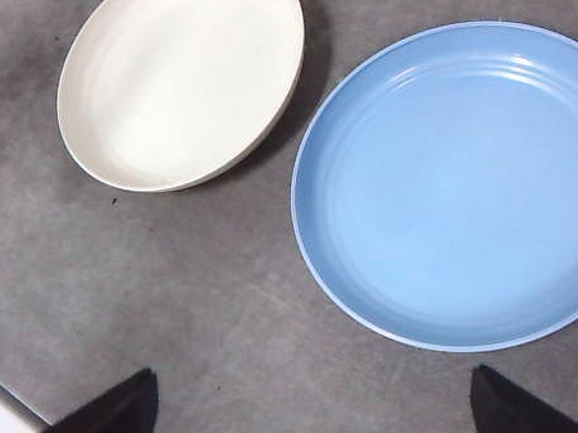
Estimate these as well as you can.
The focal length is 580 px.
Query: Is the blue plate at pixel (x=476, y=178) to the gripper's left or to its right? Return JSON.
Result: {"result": "right"}
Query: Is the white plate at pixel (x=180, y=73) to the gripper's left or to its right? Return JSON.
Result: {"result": "left"}
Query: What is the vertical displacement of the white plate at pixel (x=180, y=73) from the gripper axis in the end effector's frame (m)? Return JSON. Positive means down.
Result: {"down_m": -0.036}
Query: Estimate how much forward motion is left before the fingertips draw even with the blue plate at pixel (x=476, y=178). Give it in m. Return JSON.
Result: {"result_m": 0.233}
